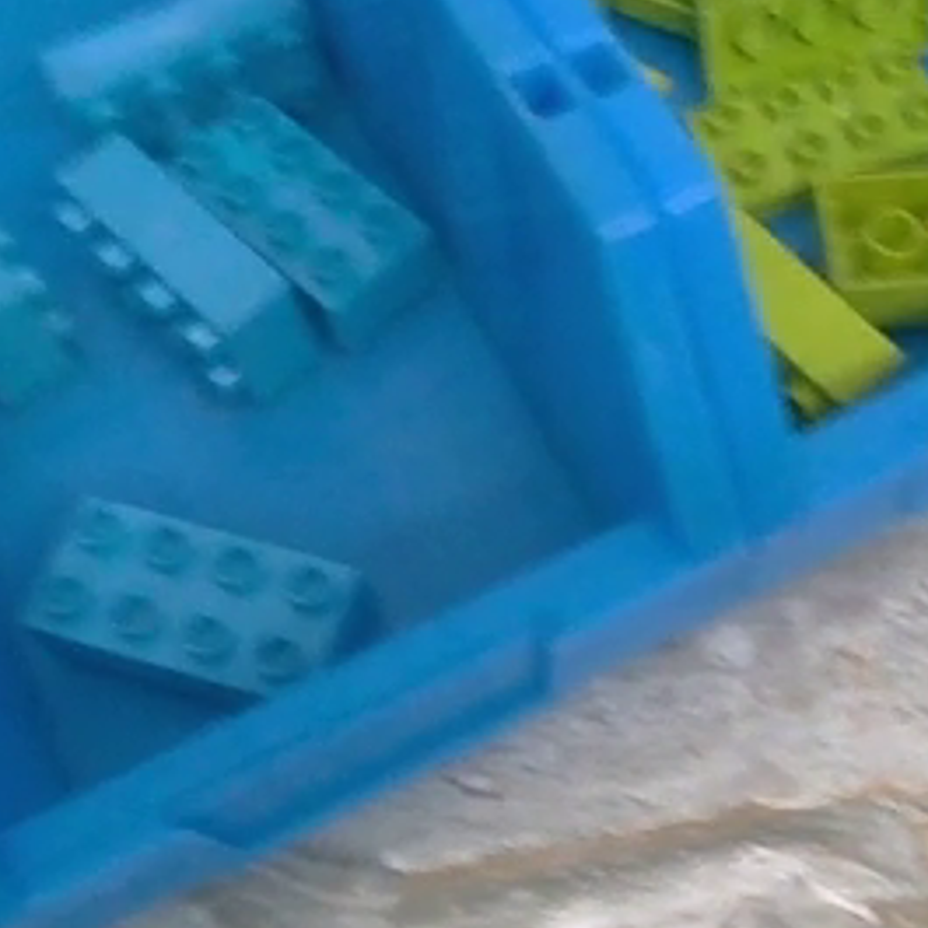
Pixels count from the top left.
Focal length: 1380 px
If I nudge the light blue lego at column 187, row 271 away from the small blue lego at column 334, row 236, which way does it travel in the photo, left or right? left
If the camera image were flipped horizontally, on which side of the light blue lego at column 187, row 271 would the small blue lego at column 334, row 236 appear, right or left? left
